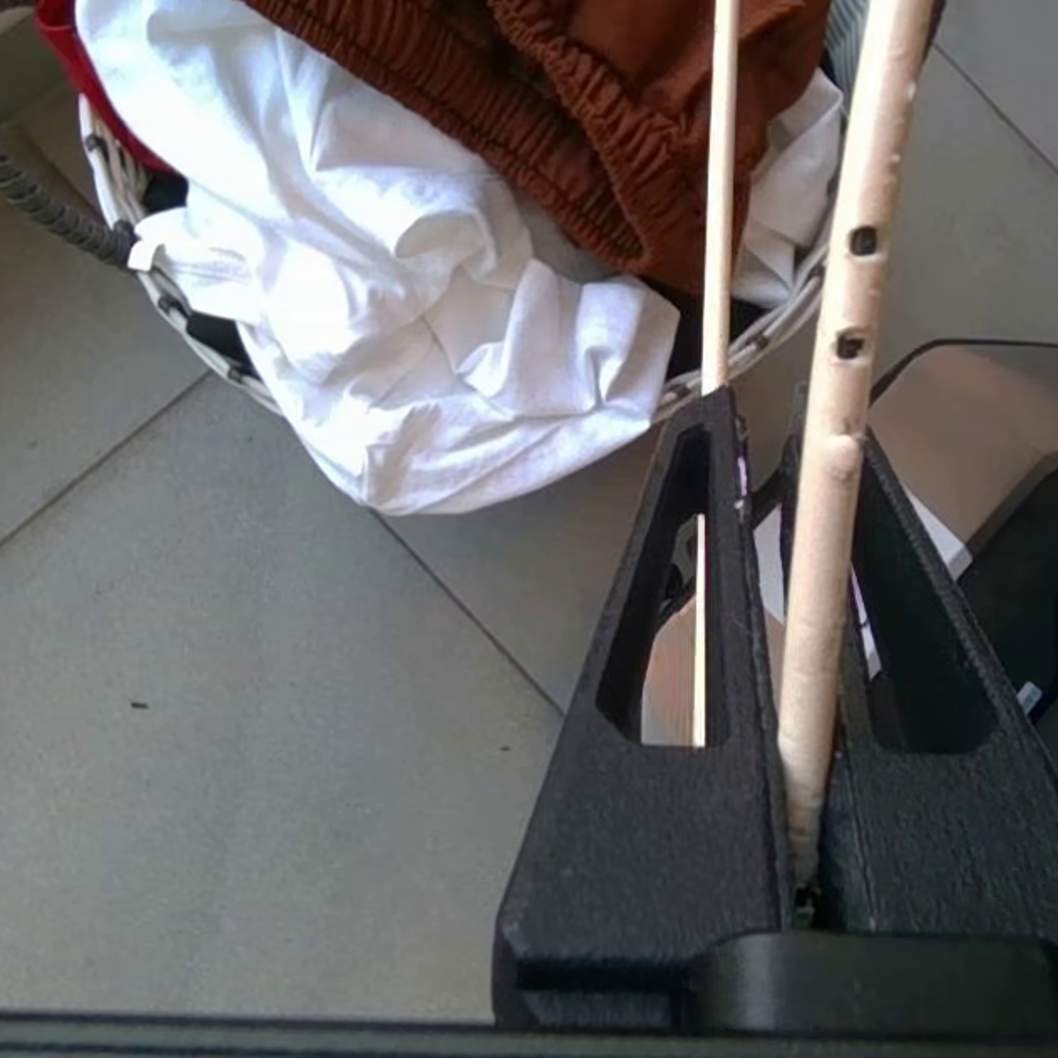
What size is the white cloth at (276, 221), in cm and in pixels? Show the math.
Real size: about 24.6 cm
Edges: (106, 90), (589, 461)
Size in pixels = sqrt((589 - 106)^2 + (461 - 90)^2) = 609 px
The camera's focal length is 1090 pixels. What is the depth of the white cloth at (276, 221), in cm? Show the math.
Distance from the camera = focal length * real size / size in pixels = 1090 * 24.6 / 609 = 44.0 cm
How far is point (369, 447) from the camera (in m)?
0.447
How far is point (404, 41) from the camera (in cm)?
39.0
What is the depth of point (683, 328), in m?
0.504
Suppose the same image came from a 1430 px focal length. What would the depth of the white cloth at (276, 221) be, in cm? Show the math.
Distance from the camera = focal length * real size / size in pixels = 1430 * 24.6 / 609 = 57.8 cm
